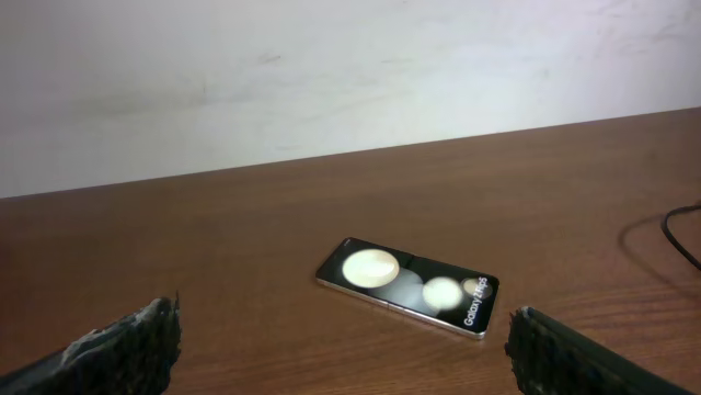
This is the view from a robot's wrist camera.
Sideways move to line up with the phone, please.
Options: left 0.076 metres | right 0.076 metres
right 0.076 metres
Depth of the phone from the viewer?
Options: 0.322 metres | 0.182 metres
0.322 metres
